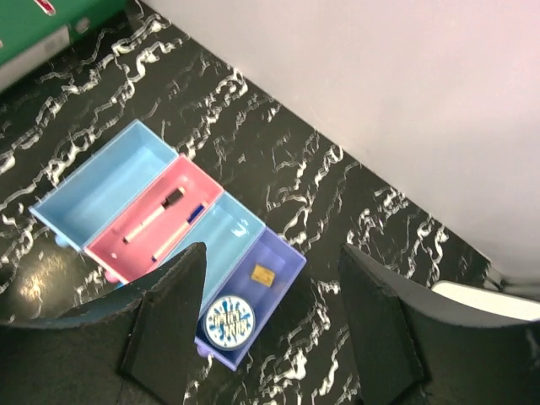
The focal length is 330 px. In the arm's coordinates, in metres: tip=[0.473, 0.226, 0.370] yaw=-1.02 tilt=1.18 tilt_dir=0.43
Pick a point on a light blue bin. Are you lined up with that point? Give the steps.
Light blue bin: pixel (78, 210)
Going straight down, the gripper lands at: (201, 287)
Gap right in the picture: about -0.174 m
Gap up in the picture: about 0.100 m
Picture right, in the arm's axes = (cos(yaw), sin(yaw)) = (cos(-1.02), sin(-1.02)) = (0.523, -0.852)
Picture up, in the arm's axes = (-sin(yaw), cos(yaw)) = (0.852, 0.523)
Move = gap right * picture right + gap up * picture up = -0.174 * (0.523, -0.852) + 0.100 * (0.852, 0.523) = (-0.006, 0.201) m
New position = tip + move = (0.473, 0.226) + (-0.006, 0.201) = (0.467, 0.427) m
Length of the move = sqrt((-0.006)^2 + 0.201^2) = 0.201 m
Lined up (within 0.02 m)? 0.201 >= 0.02, so no
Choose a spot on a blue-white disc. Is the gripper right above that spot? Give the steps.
Blue-white disc: pixel (229, 318)
Going straight down, the gripper lands at: (201, 287)
Gap right in the picture: about 0.031 m
Gap up in the picture: about -0.040 m
Picture right, in the arm's axes = (cos(yaw), sin(yaw)) = (cos(-1.02), sin(-1.02)) = (0.523, -0.852)
Picture up, in the arm's axes = (-sin(yaw), cos(yaw)) = (0.852, 0.523)
Move = gap right * picture right + gap up * picture up = 0.031 * (0.523, -0.852) + (-0.040) * (0.852, 0.523) = (-0.018, -0.047) m
New position = tip + move = (0.473, 0.226) + (-0.018, -0.047) = (0.455, 0.179) m
Length of the move = sqrt((-0.018)^2 + (-0.047)^2) = 0.050 m
Lined up (within 0.02 m)? 0.050 >= 0.02, so no
